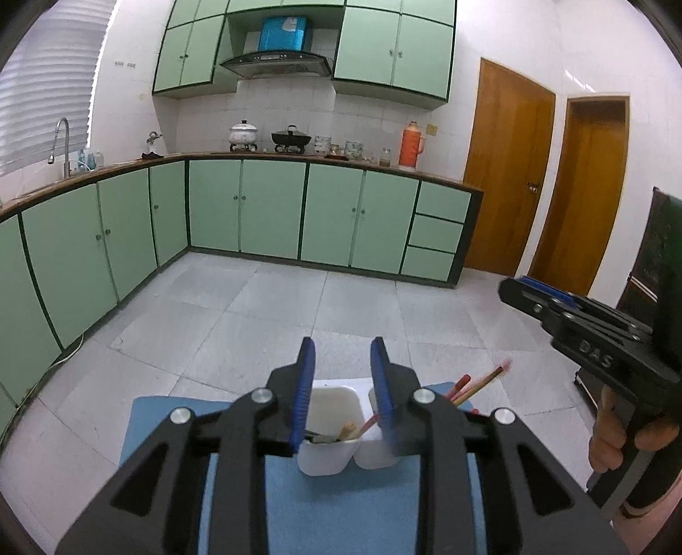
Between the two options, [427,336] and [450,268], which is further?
[450,268]

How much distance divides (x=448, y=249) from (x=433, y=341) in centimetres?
75.8

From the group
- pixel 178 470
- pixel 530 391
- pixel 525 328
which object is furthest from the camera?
pixel 525 328

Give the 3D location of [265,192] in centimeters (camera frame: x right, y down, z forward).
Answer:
(-51.9, -58.2, 174.4)

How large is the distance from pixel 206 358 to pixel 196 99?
2.32 m

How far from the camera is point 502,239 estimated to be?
2.32 meters

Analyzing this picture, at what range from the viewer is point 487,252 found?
94.07 inches

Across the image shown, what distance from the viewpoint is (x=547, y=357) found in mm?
1305

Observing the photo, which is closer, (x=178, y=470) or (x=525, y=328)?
(x=178, y=470)

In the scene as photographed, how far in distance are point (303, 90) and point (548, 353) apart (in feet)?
8.91

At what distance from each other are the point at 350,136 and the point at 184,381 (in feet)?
6.77

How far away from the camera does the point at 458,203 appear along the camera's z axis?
5.468ft

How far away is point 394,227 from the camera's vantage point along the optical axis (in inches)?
70.56

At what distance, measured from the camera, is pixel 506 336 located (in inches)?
58.31

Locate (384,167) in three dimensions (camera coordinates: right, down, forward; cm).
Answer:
(28.2, -70.9, 162.3)

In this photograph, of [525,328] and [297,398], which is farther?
[525,328]

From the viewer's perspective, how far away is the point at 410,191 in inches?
65.69

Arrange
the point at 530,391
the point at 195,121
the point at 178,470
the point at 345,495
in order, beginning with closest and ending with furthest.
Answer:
the point at 178,470 → the point at 345,495 → the point at 530,391 → the point at 195,121

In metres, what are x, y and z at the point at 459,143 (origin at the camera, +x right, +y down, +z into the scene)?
(1.018, -1.155, 1.958)

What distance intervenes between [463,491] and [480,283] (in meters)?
2.42

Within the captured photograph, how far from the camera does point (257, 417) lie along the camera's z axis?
0.231 feet

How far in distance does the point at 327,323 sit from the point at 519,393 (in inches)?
42.94

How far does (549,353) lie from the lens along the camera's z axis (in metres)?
1.35
